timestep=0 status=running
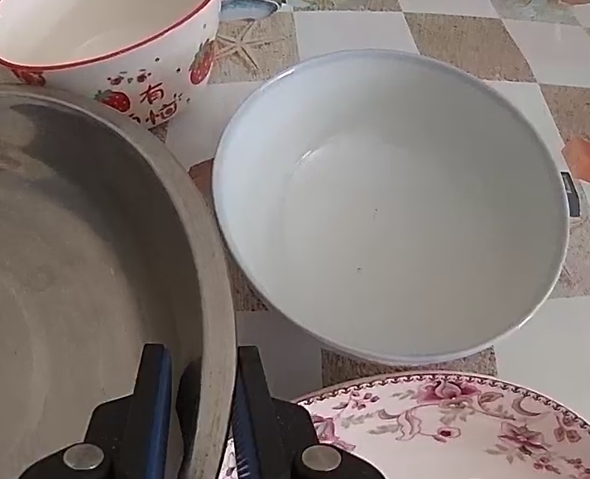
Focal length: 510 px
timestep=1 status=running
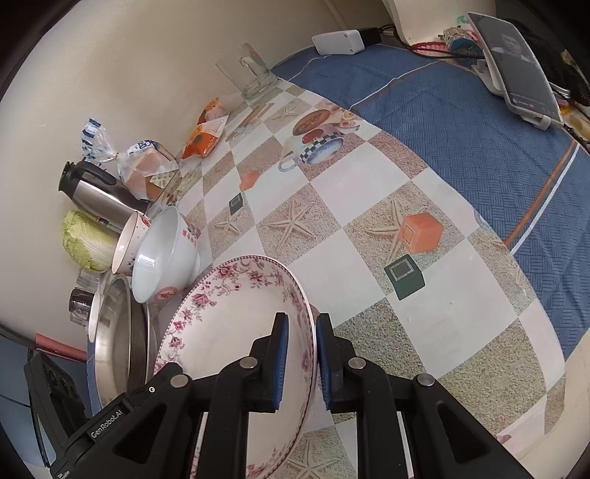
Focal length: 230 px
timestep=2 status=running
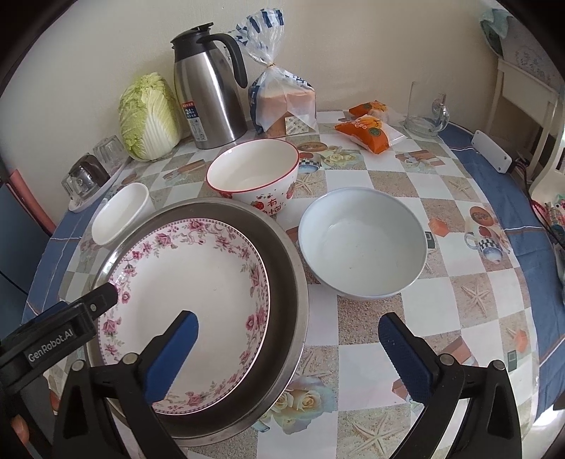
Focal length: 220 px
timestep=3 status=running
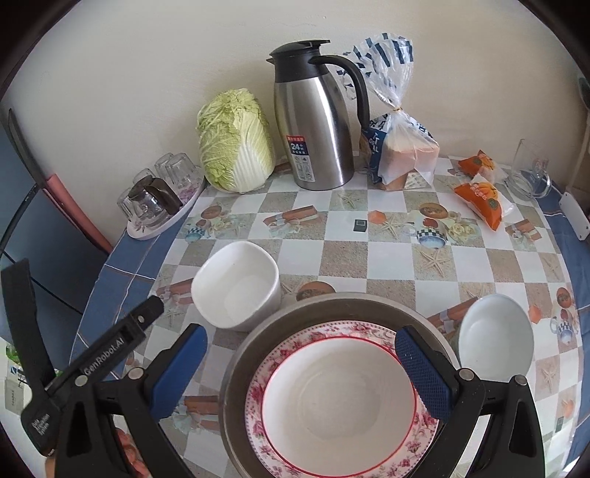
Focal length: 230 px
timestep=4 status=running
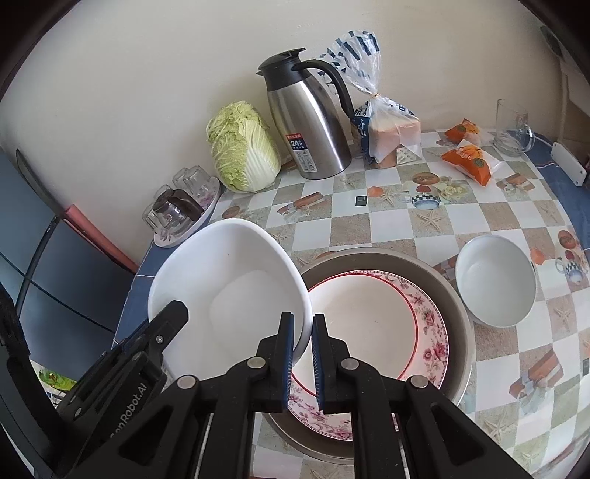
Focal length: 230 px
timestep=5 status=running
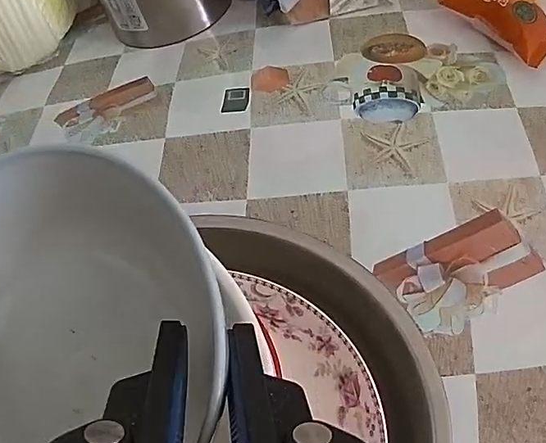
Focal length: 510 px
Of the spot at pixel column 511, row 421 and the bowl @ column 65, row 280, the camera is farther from the spot at pixel column 511, row 421.
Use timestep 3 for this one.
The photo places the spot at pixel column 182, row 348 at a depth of 0.083 metres.
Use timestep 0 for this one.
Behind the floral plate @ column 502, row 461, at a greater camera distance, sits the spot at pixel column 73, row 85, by 0.027 metres.
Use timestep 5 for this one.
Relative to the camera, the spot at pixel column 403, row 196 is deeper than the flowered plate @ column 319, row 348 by 0.088 metres.
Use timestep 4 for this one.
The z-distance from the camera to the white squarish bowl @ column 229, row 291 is 0.175 metres.
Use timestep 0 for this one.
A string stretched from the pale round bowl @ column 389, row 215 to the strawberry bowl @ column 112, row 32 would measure 0.185 metres.
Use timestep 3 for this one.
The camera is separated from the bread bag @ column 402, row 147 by 0.288 metres.
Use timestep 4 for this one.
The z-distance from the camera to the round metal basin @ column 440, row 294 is 0.197 metres.
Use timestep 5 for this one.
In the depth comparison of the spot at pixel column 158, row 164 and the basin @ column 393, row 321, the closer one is the basin @ column 393, row 321.
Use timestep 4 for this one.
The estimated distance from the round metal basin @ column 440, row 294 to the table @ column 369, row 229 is 0.172 metres.
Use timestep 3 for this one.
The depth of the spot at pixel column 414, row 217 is 0.326 metres.
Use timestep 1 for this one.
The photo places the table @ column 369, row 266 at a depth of 0.145 metres.
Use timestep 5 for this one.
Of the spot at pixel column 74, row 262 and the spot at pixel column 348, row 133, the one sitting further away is the spot at pixel column 348, row 133.
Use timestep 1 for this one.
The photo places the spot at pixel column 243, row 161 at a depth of 0.277 metres.
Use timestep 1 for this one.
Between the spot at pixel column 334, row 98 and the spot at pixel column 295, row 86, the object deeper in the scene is the spot at pixel column 295, row 86.
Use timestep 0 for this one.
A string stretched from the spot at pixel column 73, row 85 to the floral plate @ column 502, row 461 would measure 0.205 metres.
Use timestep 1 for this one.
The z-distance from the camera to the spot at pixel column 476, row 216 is 0.112 metres.
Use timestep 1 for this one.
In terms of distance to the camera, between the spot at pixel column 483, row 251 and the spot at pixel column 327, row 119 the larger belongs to the spot at pixel column 327, row 119.
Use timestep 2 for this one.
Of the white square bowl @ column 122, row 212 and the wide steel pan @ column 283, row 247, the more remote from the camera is the white square bowl.
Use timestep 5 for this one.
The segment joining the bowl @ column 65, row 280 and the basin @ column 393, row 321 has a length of 0.136 metres.
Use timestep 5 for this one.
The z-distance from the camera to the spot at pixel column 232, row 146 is 0.358 metres.
